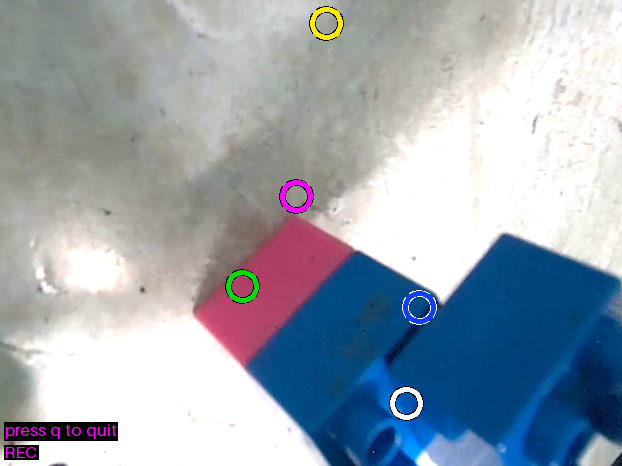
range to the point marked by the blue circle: 0.101 m
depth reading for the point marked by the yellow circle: 0.110 m
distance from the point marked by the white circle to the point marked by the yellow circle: 0.070 m
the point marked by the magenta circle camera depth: 0.122 m
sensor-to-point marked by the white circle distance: 0.099 m
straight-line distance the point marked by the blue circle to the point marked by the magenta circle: 0.036 m
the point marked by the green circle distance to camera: 0.115 m
